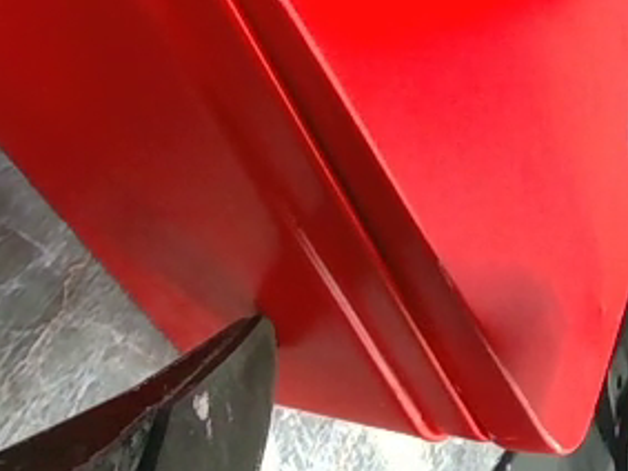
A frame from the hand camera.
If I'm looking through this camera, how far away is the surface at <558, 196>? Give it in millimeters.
145
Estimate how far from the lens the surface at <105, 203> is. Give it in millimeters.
147
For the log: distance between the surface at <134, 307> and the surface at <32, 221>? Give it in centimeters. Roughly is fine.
3
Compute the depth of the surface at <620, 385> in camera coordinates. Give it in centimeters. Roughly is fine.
36
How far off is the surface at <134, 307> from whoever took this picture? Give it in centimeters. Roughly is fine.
17
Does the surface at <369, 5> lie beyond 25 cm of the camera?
nope
